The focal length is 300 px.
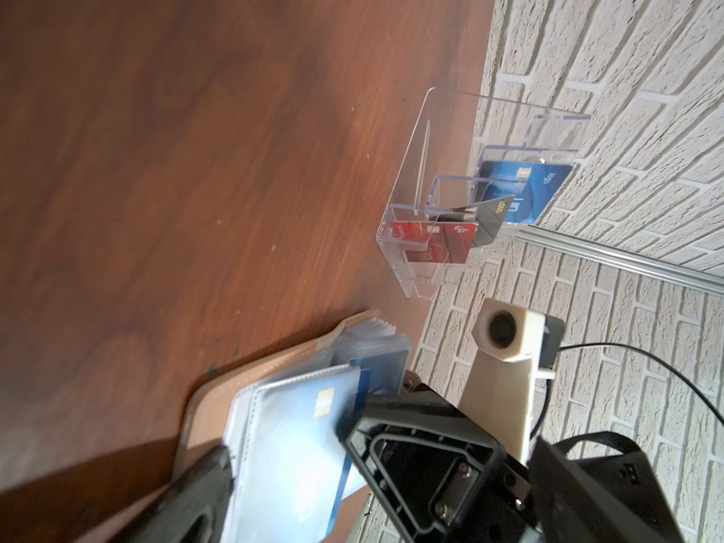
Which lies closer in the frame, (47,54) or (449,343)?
(47,54)

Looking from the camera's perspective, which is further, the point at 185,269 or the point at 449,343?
the point at 449,343

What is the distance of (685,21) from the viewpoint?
0.321 m

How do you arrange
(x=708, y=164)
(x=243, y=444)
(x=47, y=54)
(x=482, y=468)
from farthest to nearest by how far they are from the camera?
(x=708, y=164) > (x=482, y=468) > (x=243, y=444) > (x=47, y=54)

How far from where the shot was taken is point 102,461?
65 mm

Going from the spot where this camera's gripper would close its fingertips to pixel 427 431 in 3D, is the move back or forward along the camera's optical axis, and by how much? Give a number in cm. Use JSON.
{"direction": "forward", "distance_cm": 6.4}

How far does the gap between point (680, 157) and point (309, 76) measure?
0.656 meters

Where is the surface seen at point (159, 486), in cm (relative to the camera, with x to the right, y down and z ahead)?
(-5.1, 5.1, 8.0)

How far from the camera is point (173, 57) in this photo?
0.057m

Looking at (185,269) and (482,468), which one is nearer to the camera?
(185,269)

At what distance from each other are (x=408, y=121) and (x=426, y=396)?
0.520 ft

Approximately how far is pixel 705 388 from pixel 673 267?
273 mm

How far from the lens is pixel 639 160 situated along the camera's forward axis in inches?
19.56

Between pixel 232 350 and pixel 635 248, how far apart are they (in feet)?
3.144

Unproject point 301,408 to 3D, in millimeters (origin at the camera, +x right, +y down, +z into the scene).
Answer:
(-25, 53, 127)

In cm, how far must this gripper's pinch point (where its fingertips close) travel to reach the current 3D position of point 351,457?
7.1

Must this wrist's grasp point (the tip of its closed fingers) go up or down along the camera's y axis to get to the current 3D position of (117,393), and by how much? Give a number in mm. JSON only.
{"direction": "up", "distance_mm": 30}

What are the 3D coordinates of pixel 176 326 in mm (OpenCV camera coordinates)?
(-42, 12, 72)

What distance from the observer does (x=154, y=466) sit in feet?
0.252

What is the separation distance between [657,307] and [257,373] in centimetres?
98.9

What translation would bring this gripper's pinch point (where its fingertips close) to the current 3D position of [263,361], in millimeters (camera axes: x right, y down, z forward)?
(-40, -24, 12)

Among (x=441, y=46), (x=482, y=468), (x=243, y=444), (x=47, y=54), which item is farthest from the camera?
(x=441, y=46)

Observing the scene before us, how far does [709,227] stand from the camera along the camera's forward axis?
55.9 centimetres

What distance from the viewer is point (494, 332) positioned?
0.187m

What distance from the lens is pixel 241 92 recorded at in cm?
7.1

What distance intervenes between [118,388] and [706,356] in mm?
1070

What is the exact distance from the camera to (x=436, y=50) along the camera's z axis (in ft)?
0.629
